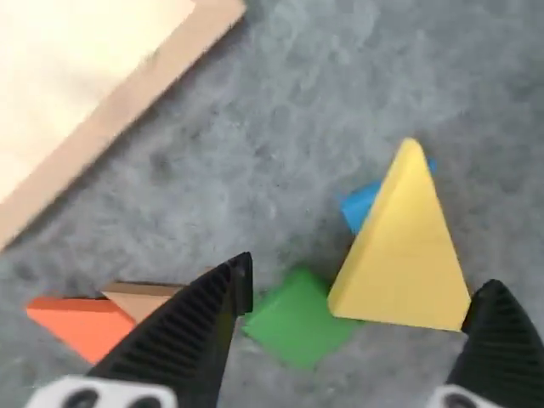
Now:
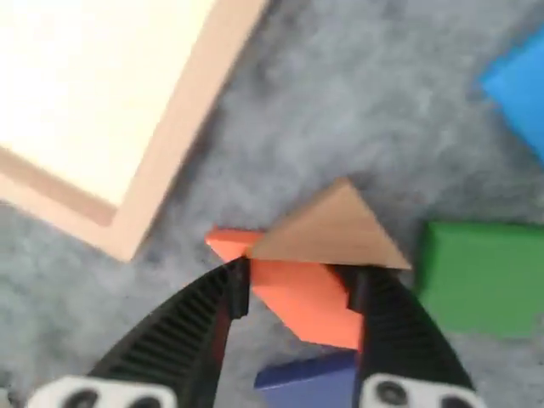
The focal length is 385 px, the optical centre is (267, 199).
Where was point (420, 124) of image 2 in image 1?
[262, 224]
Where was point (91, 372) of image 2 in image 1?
on the gripper
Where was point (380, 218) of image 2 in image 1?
hidden
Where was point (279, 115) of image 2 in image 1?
[172, 195]
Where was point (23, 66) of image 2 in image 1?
out of view
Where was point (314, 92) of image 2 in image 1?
[199, 187]
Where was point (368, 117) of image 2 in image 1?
[231, 212]
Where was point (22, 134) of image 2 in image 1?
out of view
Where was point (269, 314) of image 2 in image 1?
hidden
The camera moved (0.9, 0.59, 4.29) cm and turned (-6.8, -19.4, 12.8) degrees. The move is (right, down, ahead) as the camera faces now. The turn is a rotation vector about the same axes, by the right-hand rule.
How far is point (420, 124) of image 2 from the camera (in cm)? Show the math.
In image 1: (262, 224)
Lens distortion: small
Without the rotation = (262, 224) rotated by (6.8, 19.4, -12.8) degrees = (397, 164)
Shift in y = 164 − 124 = 40 px
Pixels from centre = 164 − 199 = -35 px
Depth = (focal length × move down − pixels from centre × move ahead) / shift = (385 × 0.59 − (-35) × 4.29) / 40 = (227.15 − (-150.15)) / 40 = 377.3 / 40 = 9.4 cm
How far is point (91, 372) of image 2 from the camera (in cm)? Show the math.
In image 1: it moves with the camera, so can't triangulate
Depth by eye ≈ 8.1 cm
